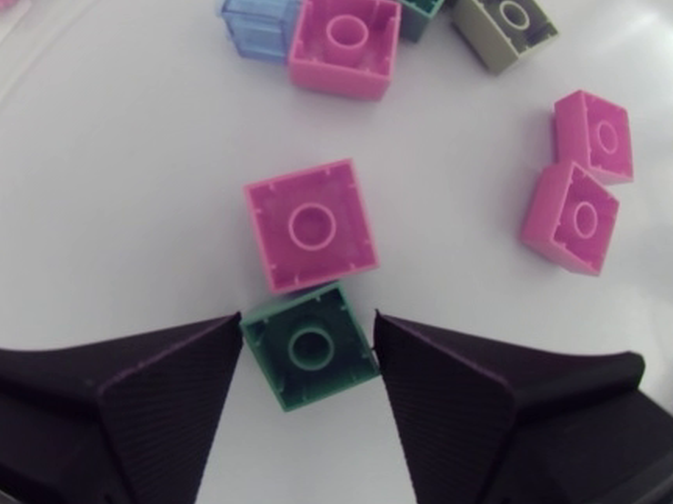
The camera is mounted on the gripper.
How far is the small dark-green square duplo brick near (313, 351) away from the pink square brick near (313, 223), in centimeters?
Roughly 3.8 cm.

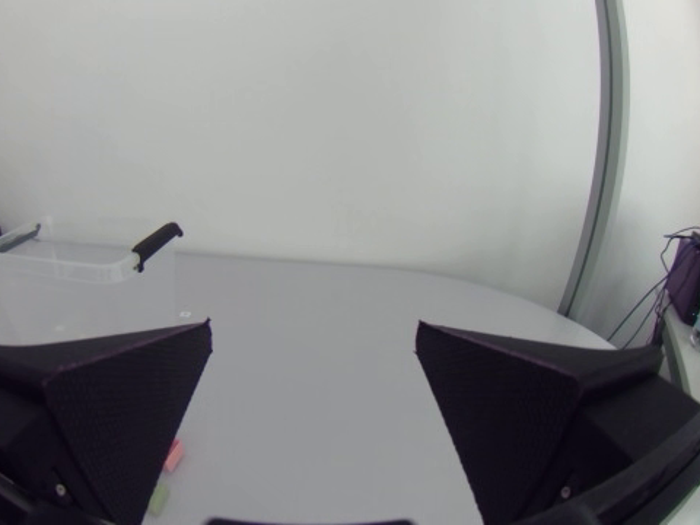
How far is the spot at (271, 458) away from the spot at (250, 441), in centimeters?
Roughly 3.3 cm.

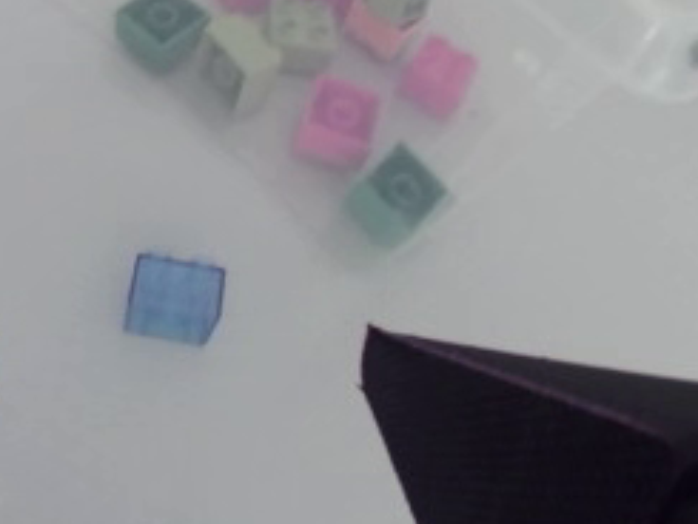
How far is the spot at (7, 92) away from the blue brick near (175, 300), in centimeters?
Roughly 13.2 cm.

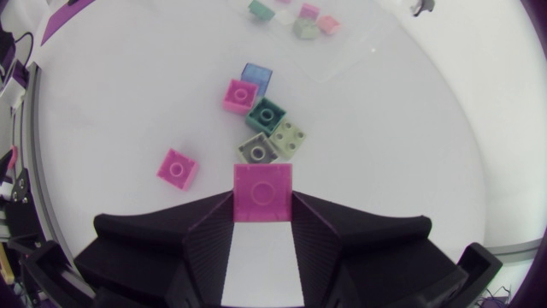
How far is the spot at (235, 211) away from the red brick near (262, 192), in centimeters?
Roughly 1.7 cm.

